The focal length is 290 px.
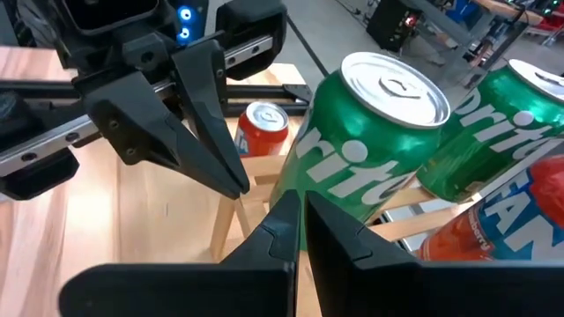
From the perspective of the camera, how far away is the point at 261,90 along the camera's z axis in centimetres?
57.6

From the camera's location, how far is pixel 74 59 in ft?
0.465

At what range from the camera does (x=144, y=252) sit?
1.076 ft

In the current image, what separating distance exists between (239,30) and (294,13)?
3.367 metres

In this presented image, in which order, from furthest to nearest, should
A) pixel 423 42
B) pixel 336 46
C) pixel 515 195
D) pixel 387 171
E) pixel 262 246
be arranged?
1. pixel 423 42
2. pixel 336 46
3. pixel 515 195
4. pixel 387 171
5. pixel 262 246

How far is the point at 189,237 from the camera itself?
35.5cm

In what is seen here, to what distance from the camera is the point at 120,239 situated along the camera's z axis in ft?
1.080

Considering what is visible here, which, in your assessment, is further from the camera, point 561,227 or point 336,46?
point 336,46

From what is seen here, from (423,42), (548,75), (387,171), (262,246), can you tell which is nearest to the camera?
(262,246)

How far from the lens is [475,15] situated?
2.680 metres

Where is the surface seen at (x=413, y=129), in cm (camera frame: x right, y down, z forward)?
(5.6, -1.1, 12.0)

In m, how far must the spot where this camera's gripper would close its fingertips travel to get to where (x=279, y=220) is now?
0.033

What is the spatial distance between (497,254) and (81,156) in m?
0.457

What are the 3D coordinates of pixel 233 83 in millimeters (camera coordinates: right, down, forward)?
(-96, -148, 583)

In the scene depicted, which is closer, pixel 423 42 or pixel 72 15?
pixel 72 15

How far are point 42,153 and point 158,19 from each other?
0.298ft

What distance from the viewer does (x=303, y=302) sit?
0.341 metres

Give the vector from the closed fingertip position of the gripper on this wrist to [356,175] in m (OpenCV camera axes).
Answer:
(0.025, -0.009, 0.024)

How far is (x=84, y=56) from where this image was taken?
0.141 metres

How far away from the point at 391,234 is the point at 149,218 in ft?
0.928

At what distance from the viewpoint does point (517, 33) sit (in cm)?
266.3

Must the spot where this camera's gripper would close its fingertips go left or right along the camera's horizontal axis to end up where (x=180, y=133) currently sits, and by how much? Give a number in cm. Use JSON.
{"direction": "left", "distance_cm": 6.0}

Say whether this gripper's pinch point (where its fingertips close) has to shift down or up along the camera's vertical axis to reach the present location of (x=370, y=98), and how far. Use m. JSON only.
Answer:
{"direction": "up", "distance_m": 0.043}

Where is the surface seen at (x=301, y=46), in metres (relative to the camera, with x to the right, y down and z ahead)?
(0.201, -1.025, 2.672)

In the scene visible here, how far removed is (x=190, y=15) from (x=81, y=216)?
162.6cm

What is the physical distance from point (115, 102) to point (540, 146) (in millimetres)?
282

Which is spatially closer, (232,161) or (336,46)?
(232,161)
